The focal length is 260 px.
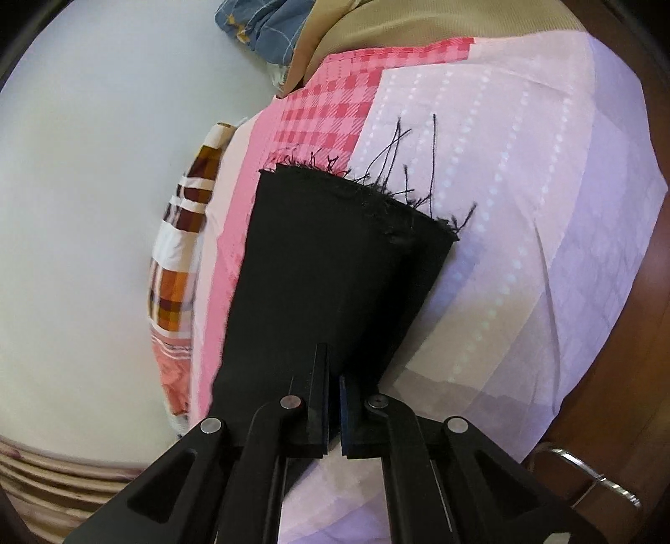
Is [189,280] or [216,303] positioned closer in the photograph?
[216,303]

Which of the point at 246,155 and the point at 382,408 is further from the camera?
the point at 246,155

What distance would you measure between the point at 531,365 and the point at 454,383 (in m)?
0.03

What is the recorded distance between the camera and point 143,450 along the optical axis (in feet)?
2.97

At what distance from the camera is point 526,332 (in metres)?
0.07

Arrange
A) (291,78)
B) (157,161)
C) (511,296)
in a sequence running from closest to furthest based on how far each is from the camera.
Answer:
(511,296) → (291,78) → (157,161)

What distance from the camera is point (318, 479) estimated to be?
0.15 metres

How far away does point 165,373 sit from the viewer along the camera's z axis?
0.70 m

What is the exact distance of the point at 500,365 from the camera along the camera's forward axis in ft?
0.24

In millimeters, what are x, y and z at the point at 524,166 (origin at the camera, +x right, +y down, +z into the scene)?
(70, -44, 68)

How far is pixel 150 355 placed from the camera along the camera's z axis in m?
0.77

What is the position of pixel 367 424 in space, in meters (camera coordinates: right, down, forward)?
(0.011, 0.043, 0.072)

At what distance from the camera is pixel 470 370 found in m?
0.08

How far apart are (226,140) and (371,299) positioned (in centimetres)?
60.4

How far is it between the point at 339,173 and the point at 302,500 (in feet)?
0.86

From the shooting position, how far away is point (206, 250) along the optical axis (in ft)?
1.81

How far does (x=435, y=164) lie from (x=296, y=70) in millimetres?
391

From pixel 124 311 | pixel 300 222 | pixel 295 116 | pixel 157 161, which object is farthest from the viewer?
pixel 124 311

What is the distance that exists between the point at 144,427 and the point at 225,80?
1.48 m

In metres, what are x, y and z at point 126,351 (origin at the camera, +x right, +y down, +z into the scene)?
(-0.778, 0.249, 0.711)

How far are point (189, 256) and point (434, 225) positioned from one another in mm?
642

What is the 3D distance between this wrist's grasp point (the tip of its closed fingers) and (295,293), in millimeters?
48

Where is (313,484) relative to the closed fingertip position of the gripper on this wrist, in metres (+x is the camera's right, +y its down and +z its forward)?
(-0.016, 0.116, 0.025)

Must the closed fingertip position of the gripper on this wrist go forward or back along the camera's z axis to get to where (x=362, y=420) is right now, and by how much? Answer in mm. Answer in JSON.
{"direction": "back", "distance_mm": 56}

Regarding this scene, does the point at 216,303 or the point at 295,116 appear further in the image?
the point at 216,303

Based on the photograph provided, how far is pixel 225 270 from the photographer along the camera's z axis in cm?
37.1

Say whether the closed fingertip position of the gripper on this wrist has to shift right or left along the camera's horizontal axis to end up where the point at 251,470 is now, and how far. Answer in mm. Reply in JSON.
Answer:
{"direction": "left", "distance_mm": 21}
